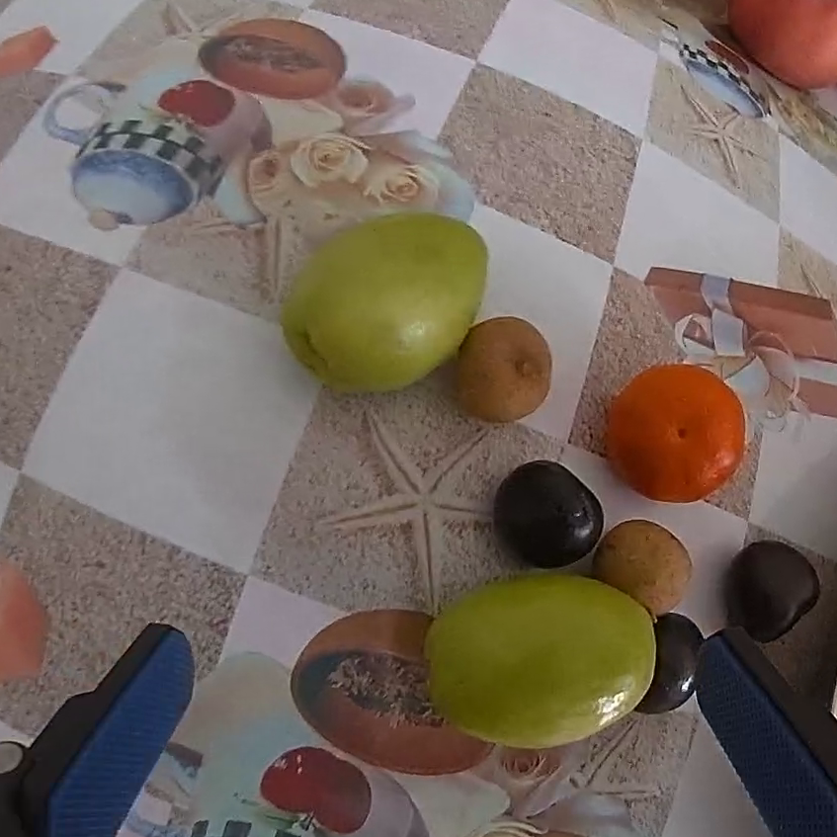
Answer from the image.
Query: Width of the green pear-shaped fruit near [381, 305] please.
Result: 4.4 cm
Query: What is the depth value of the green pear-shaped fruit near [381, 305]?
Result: 12.4 cm
